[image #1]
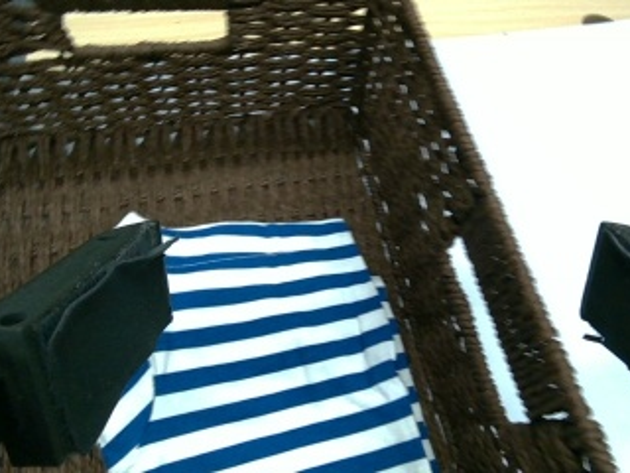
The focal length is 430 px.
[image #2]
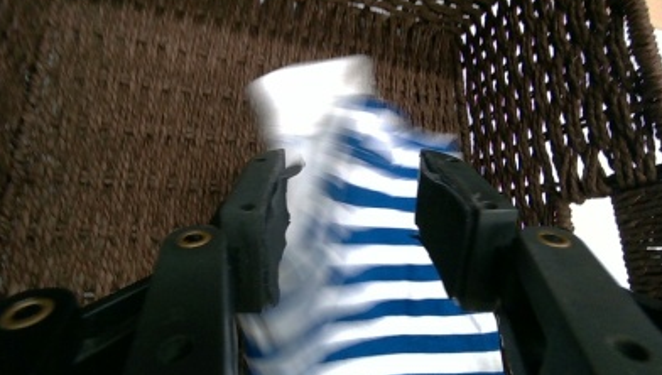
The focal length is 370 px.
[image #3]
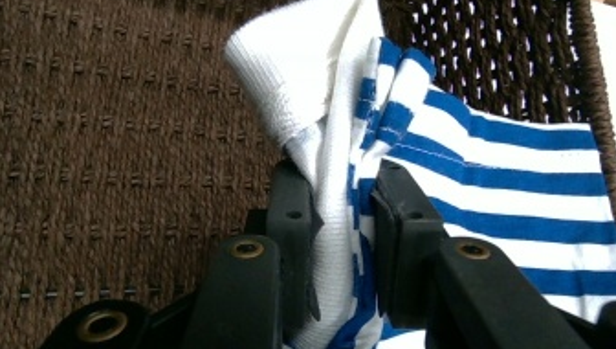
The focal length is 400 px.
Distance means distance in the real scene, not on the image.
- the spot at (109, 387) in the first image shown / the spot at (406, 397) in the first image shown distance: 16 cm
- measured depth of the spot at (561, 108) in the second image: 19 cm
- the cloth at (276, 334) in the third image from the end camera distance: 22 cm
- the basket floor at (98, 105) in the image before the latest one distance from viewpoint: 17 cm
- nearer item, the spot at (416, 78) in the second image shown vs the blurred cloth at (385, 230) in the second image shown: The blurred cloth at (385, 230) in the second image shown
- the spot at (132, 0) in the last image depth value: 21 cm
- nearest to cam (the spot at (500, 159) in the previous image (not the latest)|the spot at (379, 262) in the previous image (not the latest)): The spot at (379, 262) in the previous image (not the latest)
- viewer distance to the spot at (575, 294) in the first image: 28 cm
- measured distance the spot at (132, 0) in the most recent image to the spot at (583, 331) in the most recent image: 23 cm
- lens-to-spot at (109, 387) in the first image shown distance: 7 cm
